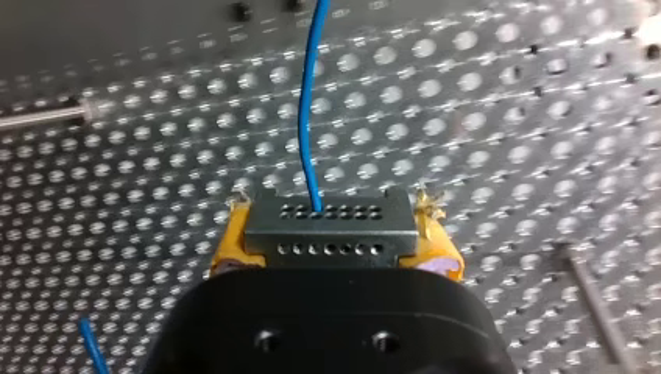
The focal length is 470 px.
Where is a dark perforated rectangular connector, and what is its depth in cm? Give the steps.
Location: (360, 234)
Edges: (245, 229), (415, 227)
Apparent size = √((415 - 245)² + (229 - 227)²) = 170 px
Real size ≈ 4.2 cm
Distance from the camera = focal length · real size / apparent size = 470 · 4.2 / 170 = 11.6 cm
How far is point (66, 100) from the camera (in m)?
0.31
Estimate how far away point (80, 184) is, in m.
0.32
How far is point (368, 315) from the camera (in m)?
0.08
